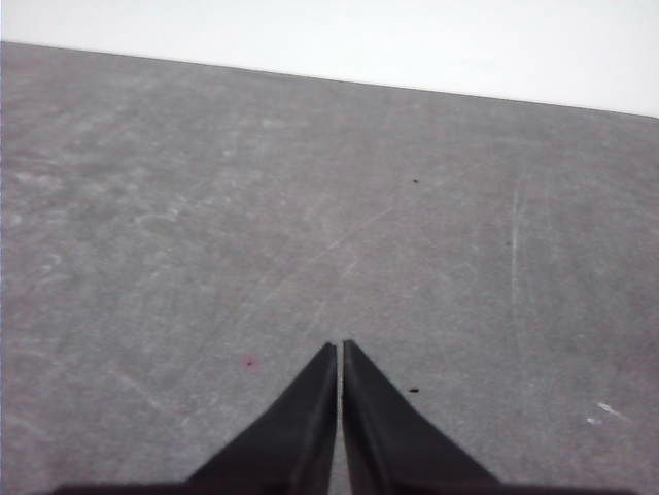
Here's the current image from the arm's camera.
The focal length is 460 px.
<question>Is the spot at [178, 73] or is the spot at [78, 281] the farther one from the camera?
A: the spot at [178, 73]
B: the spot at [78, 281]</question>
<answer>A</answer>
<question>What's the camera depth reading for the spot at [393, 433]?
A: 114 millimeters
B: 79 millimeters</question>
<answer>B</answer>
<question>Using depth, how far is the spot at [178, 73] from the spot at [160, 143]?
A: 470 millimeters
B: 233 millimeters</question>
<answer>B</answer>
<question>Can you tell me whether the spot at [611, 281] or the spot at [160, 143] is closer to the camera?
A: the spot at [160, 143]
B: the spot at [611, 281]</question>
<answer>B</answer>
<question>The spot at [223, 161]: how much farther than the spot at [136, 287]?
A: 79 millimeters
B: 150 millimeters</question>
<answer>B</answer>
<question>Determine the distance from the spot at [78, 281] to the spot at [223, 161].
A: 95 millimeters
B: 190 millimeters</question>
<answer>B</answer>
